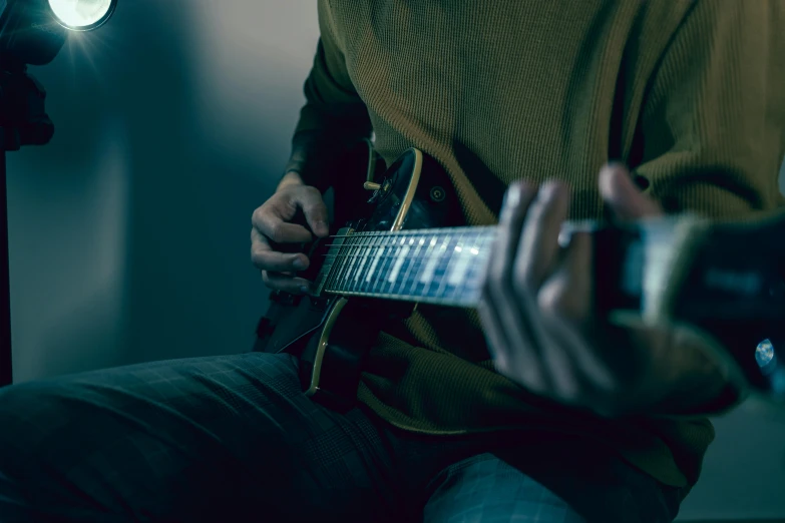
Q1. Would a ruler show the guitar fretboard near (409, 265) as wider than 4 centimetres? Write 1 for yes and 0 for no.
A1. 1

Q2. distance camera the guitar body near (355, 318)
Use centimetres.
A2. Roughly 73.8 centimetres

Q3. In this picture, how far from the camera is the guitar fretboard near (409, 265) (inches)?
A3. Roughly 22.8 inches

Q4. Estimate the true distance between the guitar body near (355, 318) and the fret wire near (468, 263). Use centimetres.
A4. Roughly 26.2 centimetres

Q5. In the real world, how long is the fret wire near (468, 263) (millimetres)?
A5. Roughly 46 millimetres

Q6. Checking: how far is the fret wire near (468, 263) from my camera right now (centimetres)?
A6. Roughly 50.4 centimetres

